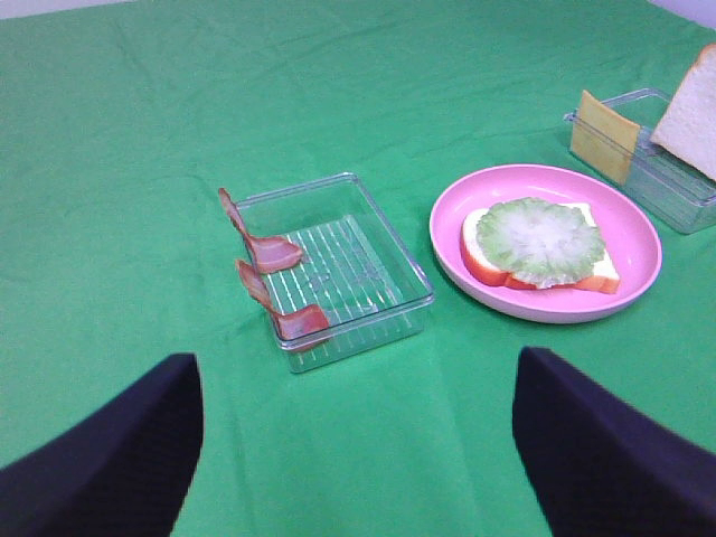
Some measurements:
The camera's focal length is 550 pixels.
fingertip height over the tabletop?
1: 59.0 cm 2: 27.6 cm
2
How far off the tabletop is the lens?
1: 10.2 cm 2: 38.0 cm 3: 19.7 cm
2
